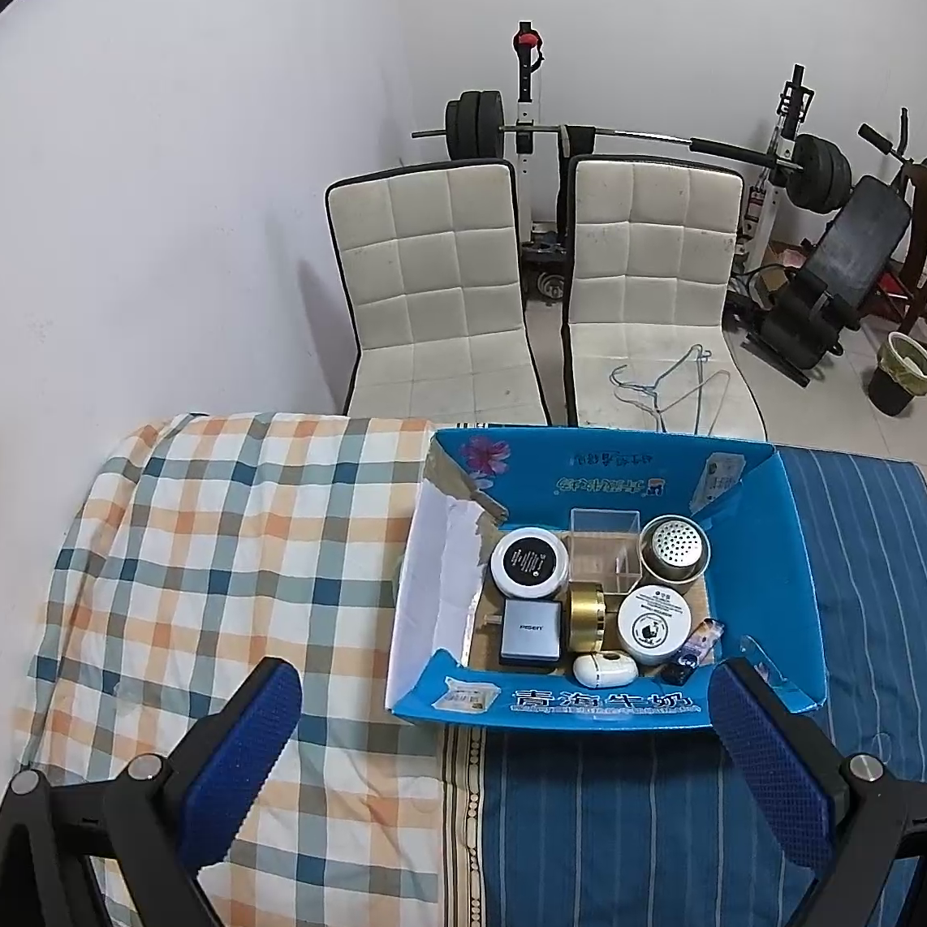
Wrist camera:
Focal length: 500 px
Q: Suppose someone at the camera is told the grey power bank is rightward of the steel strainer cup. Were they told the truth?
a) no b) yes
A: a)
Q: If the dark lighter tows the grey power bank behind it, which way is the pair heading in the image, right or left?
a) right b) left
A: a)
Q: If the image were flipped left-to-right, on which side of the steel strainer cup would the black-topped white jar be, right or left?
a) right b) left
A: a)
